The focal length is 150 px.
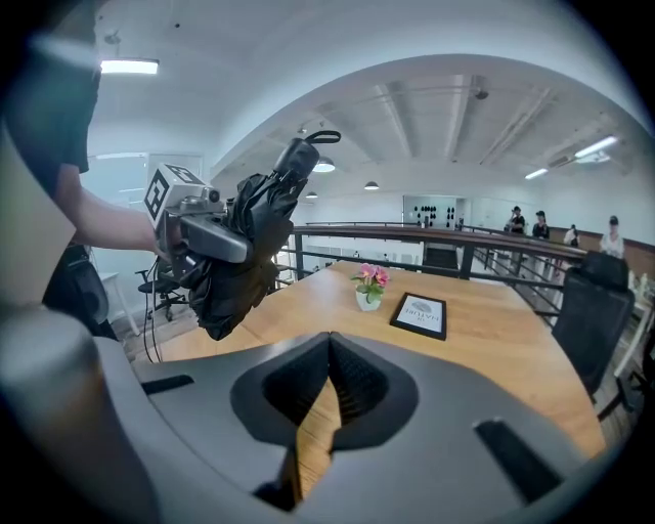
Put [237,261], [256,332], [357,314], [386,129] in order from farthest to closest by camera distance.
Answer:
1. [386,129]
2. [357,314]
3. [256,332]
4. [237,261]

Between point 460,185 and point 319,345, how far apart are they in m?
6.653

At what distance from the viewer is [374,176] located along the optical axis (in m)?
5.435

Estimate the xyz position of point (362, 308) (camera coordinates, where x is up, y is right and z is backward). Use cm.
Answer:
(-15.1, 10.1, -46.1)

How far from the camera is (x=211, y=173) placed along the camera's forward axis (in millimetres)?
2314

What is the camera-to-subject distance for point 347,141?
3903mm

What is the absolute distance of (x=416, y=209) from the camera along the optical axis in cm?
583.7

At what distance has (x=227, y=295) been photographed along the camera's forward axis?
0.564 feet

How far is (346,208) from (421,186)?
305.5 cm

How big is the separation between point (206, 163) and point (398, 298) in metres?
3.365

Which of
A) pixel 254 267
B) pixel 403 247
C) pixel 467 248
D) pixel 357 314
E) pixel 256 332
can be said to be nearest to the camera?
pixel 254 267

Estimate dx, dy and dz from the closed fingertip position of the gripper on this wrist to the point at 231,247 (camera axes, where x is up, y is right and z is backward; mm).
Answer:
(66, -91, -32)

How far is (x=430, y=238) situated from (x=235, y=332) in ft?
3.161

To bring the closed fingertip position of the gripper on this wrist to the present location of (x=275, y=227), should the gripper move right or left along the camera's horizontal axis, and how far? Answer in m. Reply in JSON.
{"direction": "left", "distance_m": 0.052}

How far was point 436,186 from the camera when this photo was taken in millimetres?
4595

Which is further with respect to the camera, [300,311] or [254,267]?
[300,311]

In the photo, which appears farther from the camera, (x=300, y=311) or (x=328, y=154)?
(x=328, y=154)

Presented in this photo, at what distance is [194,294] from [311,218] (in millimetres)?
7277

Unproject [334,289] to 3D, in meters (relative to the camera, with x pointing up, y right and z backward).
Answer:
(-0.119, 0.016, -0.619)

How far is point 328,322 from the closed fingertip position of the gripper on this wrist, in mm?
329

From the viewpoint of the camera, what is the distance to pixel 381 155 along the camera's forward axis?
4.585 metres

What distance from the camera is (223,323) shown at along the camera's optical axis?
0.177 metres

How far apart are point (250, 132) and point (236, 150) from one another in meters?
0.552

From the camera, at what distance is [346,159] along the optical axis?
4.967m

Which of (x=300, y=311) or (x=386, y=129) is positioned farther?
(x=386, y=129)

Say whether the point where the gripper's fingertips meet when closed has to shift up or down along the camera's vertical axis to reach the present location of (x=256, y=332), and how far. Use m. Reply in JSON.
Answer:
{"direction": "down", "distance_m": 0.139}

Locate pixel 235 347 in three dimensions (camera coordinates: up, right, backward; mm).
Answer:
(-209, -224, -306)
